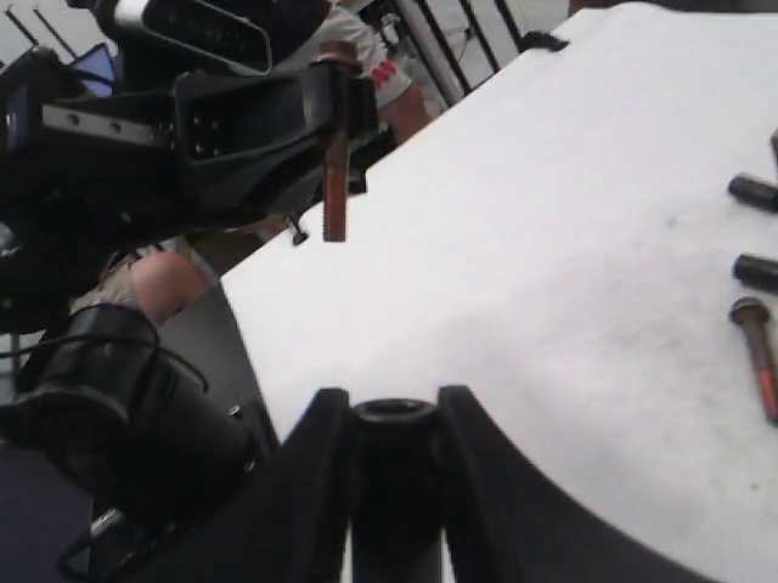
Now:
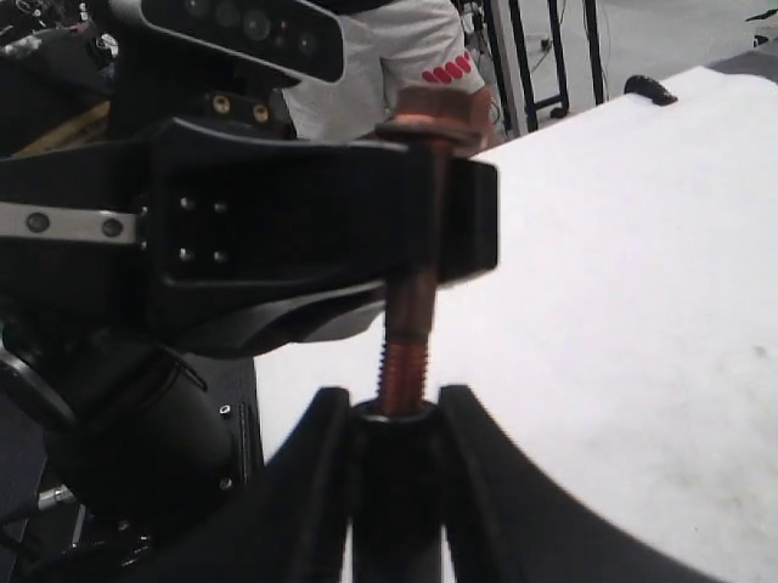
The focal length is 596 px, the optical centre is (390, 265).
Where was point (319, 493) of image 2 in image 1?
on the gripper
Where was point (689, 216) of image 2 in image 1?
[598, 133]
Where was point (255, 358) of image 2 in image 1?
[253, 365]
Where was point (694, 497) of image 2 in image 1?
[637, 350]
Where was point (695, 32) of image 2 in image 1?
out of view
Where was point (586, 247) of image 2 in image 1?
[517, 185]
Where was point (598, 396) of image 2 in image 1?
[547, 299]
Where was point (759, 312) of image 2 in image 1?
[667, 192]
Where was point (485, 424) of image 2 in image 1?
on the gripper
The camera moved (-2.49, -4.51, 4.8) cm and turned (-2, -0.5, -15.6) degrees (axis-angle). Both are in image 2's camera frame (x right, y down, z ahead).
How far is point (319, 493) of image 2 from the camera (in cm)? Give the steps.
Same point in image 1: it moves with the camera, so can't triangulate
Depth ≈ 8.0 cm
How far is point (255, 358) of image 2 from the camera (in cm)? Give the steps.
Same point in image 1: (253, 365)
Lens distortion: small
Without the rotation = (253, 365) rotated by (2, 0.5, 15.6) degrees = (240, 304)
Parallax in y = 304 - 358 = -54 px
Pixels from centre = 304 - 265 = 39 px
Depth = (focal length * move down - pixels from centre * move ahead) / parallax = (596 * (-4.51) - 39 * 4.8) / (-54) = (-2687.96 - 187.2) / (-54) = -2875.16 / (-54) = 53.2 cm
